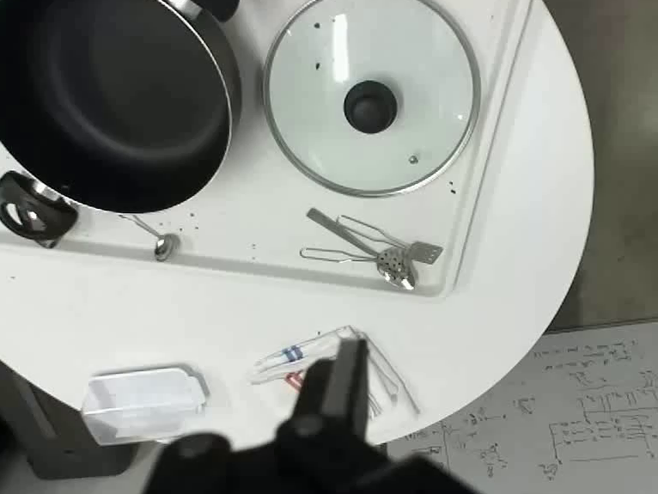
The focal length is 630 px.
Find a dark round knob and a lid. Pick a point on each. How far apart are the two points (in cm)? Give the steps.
Dark round knob: at (370, 106), depth ≈ 68.3 cm
Lid: at (370, 64), depth ≈ 70.8 cm
Offset in the image plane ≈ 5.6 cm
Depth offset = 70.8 - 68.3 = 2.5 cm
Total distance = √(offset in the image plane² + depth offset²) = √(5.6² + 2.5²) = 6.1 cm
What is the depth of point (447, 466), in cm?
136.4
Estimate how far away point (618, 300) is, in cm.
170.3
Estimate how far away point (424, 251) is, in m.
0.836
